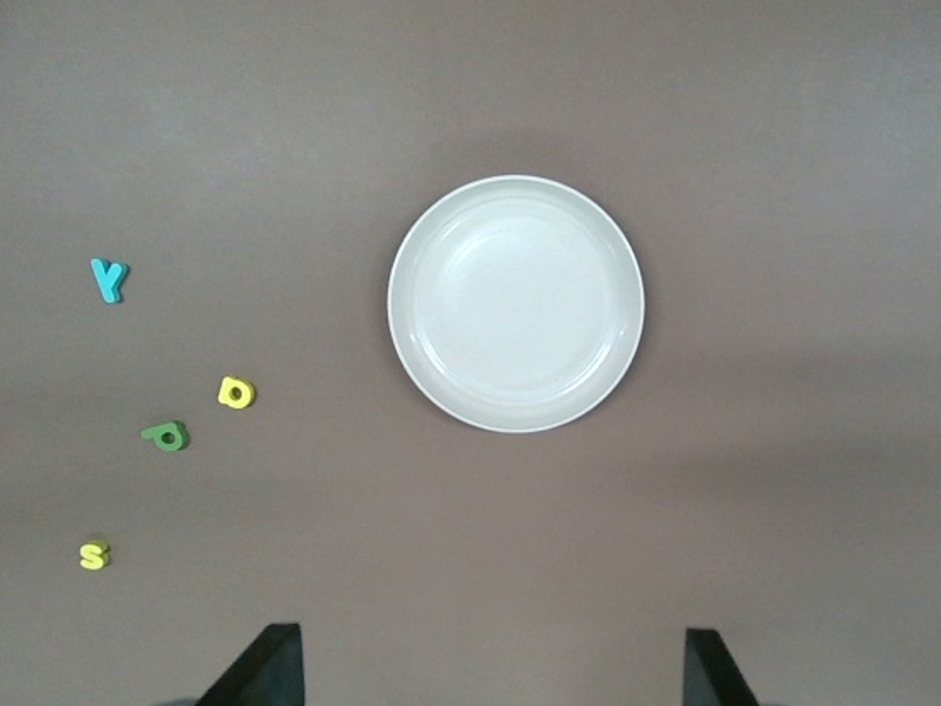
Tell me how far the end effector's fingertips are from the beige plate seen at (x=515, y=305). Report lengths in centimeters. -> 38.3 centimeters
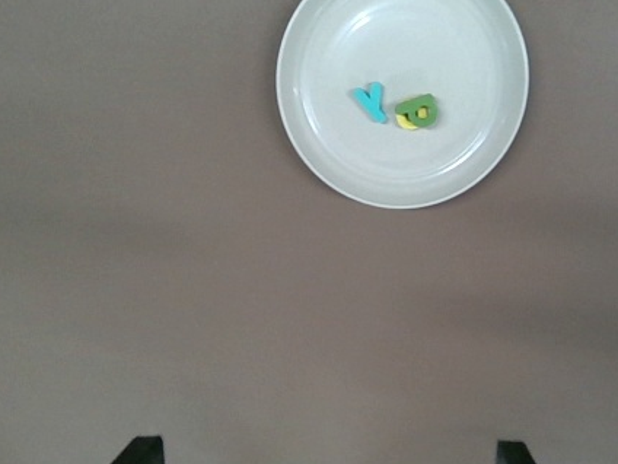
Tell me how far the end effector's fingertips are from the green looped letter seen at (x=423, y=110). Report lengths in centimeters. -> 34.9 centimeters
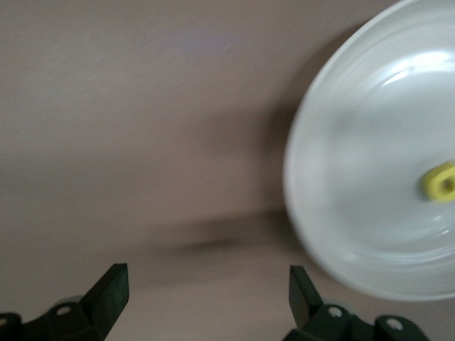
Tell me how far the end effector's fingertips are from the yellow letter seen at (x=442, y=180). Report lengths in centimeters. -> 16.7 centimeters
